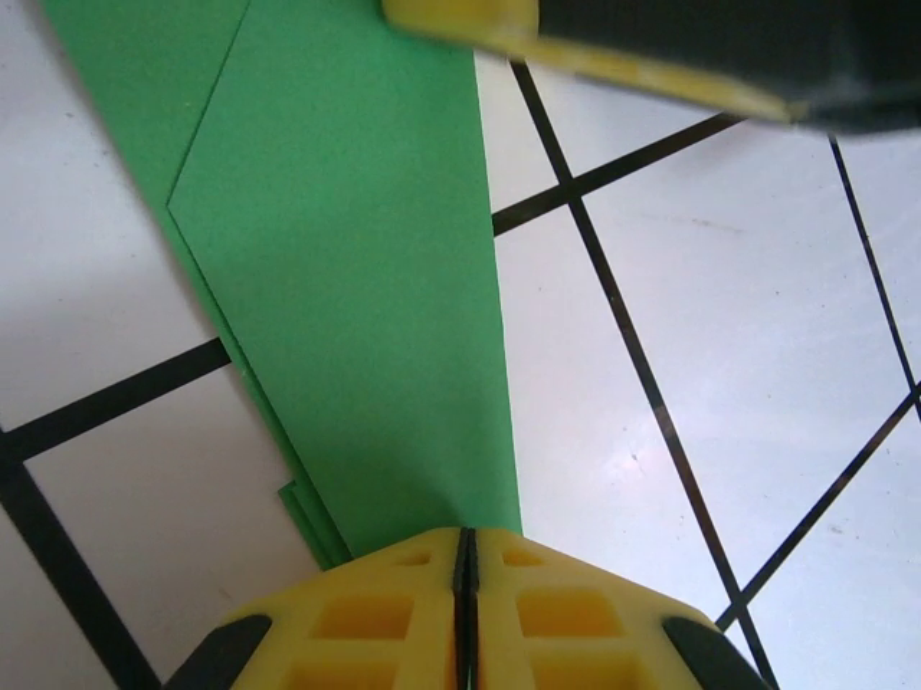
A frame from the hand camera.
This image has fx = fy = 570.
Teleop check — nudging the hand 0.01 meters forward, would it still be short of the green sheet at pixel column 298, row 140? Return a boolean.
True
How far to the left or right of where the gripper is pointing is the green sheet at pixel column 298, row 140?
Left: 2.5 centimeters
